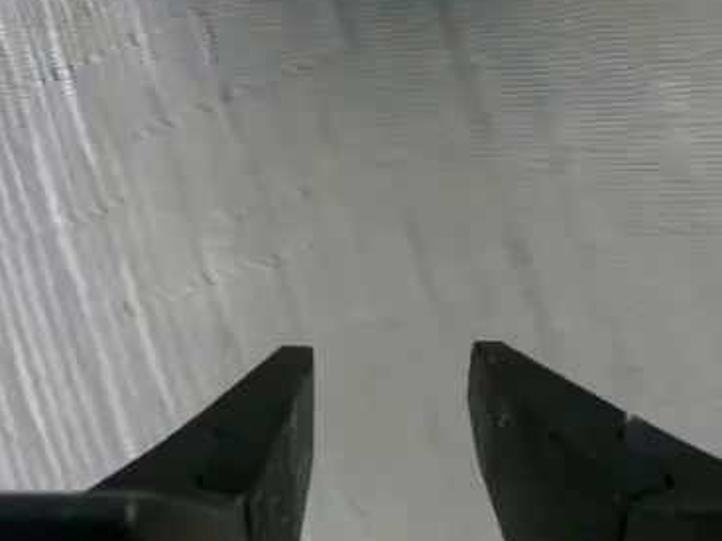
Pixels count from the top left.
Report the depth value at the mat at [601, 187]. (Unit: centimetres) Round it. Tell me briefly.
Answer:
Looks like 13 centimeters.
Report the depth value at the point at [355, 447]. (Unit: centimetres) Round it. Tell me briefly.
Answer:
Looks like 14 centimeters.
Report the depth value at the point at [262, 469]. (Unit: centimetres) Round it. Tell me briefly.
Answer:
Looks like 6 centimeters.
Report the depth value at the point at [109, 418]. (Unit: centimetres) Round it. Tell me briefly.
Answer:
Looks like 14 centimeters.
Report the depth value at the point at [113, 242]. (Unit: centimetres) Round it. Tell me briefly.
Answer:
Looks like 14 centimeters.
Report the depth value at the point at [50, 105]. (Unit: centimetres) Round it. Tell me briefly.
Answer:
Looks like 14 centimeters.
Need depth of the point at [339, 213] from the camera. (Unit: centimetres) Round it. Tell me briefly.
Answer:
I'd estimate 14 centimeters.
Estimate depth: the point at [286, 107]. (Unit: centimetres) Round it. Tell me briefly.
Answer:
It's roughly 14 centimeters from the lens.
